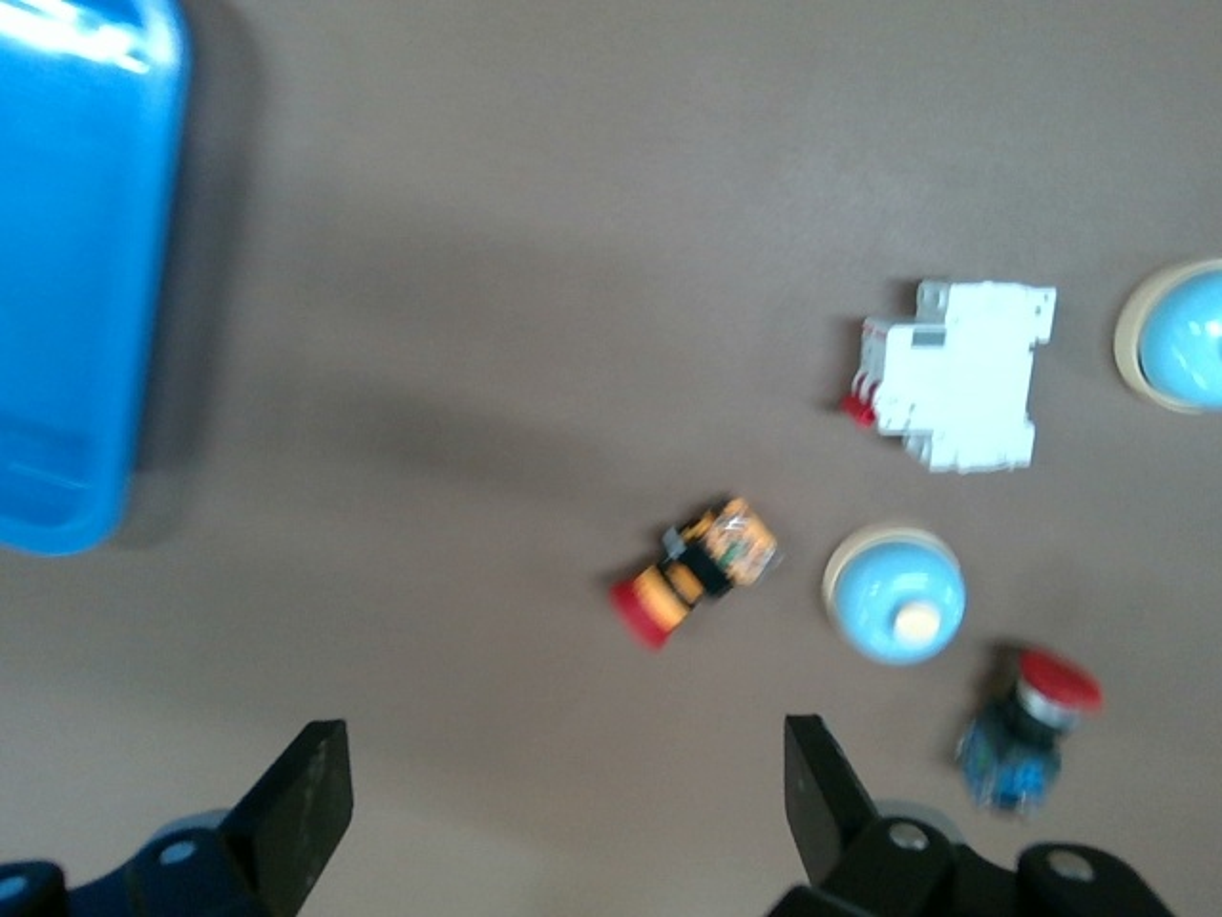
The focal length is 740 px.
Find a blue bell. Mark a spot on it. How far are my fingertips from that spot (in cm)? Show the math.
Where the fingertips would meet: at (566, 730), depth: about 16.4 cm
Blue bell: at (1169, 333), depth: about 30.6 cm
Forward = object depth - fingertip depth = 30.6 - 16.4 = 14.2 cm
Right of the fingertips: about 24.3 cm
Down from the fingertips: about -11.3 cm
Straight-line distance = sqrt(forward^2 + right^2 + down^2) = sqrt(14.2^2 + 24.3^2 + (-11.3)^2) = 30.3 cm
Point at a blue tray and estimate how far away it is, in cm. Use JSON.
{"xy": [90, 67], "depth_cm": 30.8}
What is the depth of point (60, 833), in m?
0.432
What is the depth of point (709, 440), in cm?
35.0
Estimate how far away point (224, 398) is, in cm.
35.1
